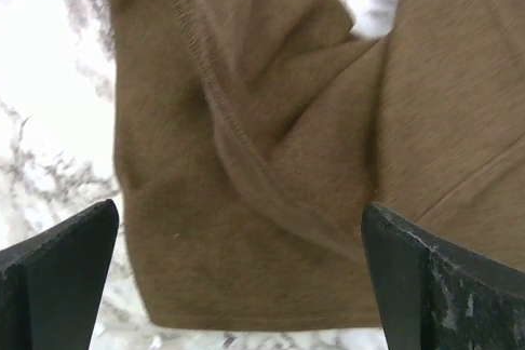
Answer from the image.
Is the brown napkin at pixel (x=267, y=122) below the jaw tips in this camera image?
No.

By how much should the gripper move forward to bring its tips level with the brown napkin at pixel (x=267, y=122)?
0.09 meters.

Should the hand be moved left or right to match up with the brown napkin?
Right.

